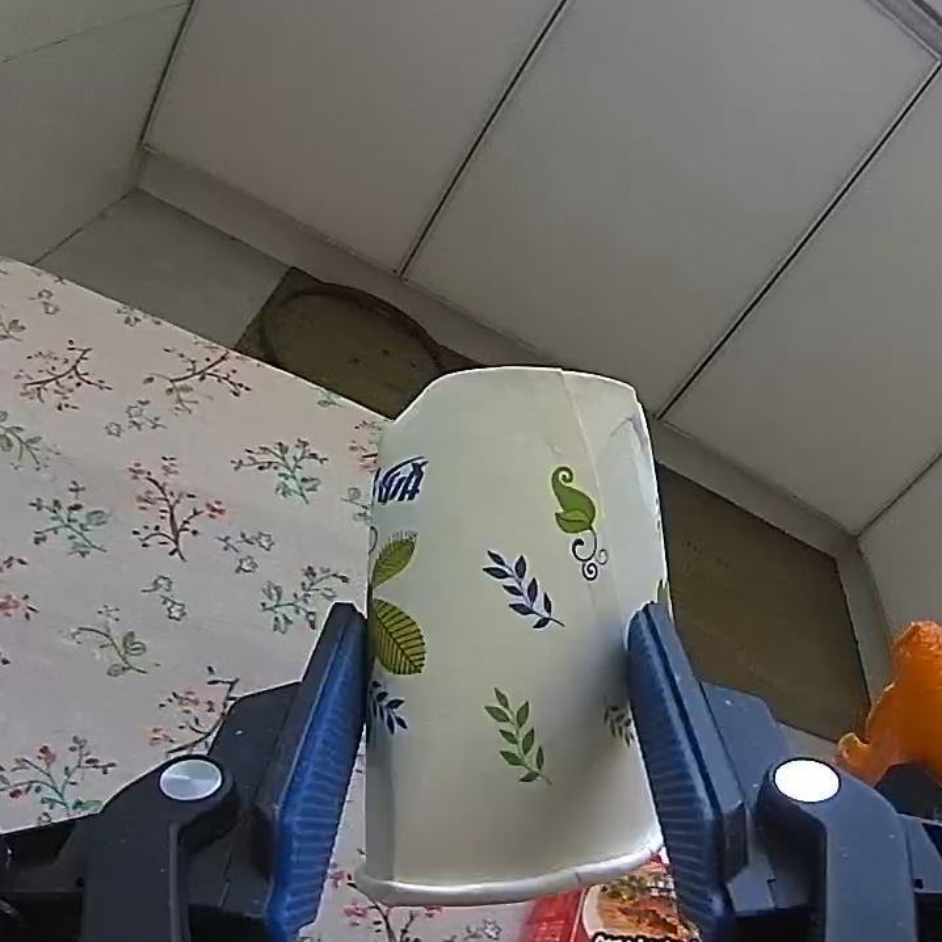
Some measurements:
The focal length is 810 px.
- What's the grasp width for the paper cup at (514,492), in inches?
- Close to 1.4 inches.
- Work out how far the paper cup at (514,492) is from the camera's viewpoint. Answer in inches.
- Approximately 4.6 inches.
